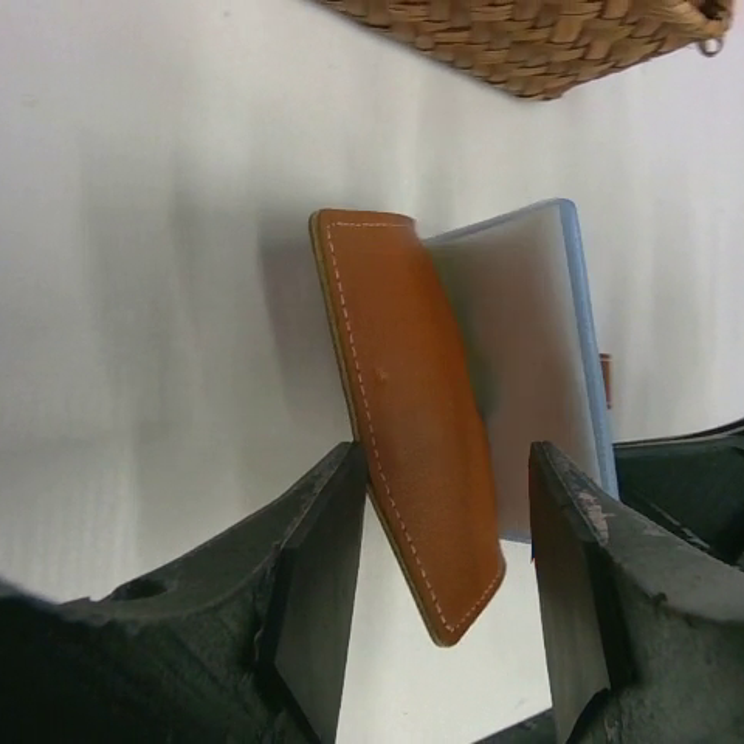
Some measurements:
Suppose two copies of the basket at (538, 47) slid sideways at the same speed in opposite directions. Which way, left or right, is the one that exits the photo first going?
right
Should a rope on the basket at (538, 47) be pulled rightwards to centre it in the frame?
no
